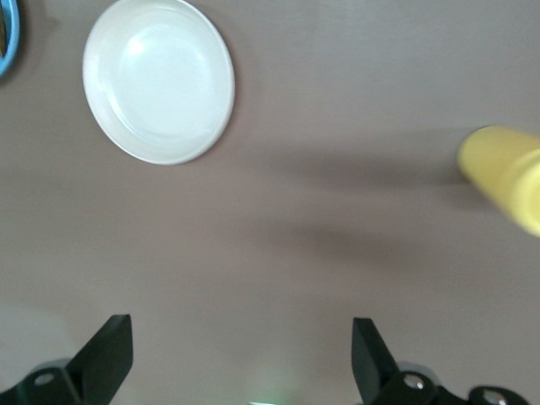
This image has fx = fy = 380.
> Where do I need to move, side to side and up and down, to be pointing at the plate at x=159, y=70 in centimeters? No need to be exact.
left: 12 and up: 17
> Should the hand be moved left or right to match up with the yellow bottle?
right
> How far must I push the gripper forward so the fingertips line up with the yellow bottle in centimeters? No need to be exact.
11
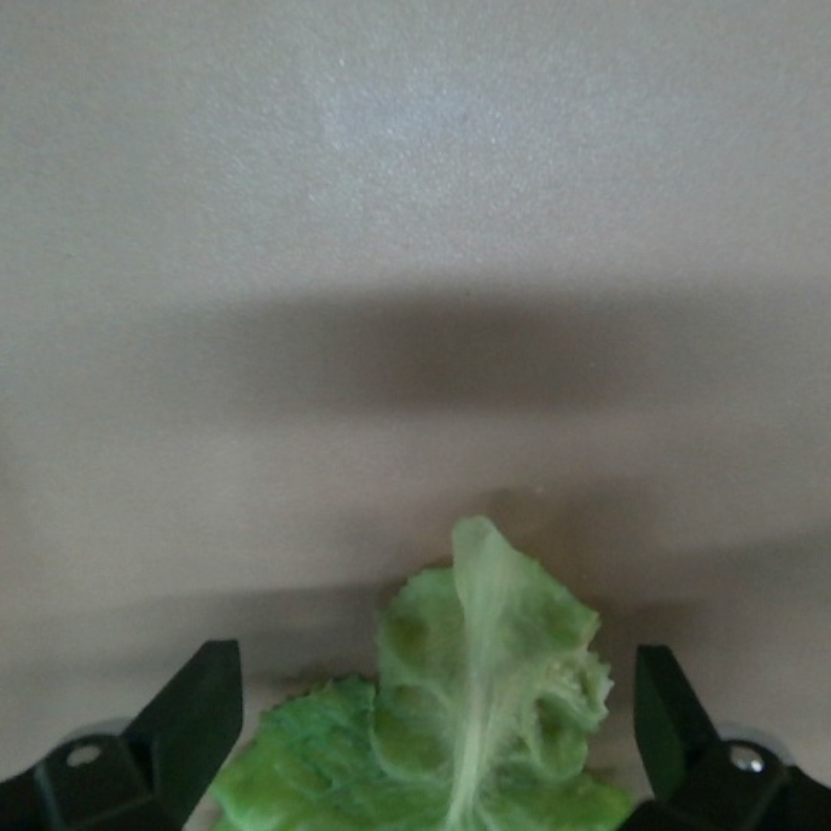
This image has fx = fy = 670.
> Where do I need to move, side to side and up and down, to be pointing at the lettuce in centimeters? No need to be exact.
right: 1 and down: 2
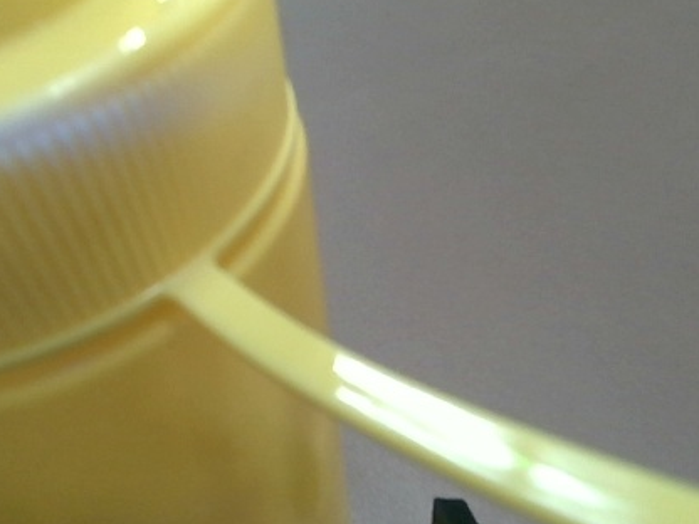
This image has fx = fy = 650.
> Where do I need to move, side to side and up and down, to be pointing at the yellow mustard bottle at x=22, y=110 in centimeters? No need to be exact.
left: 2 and up: 9
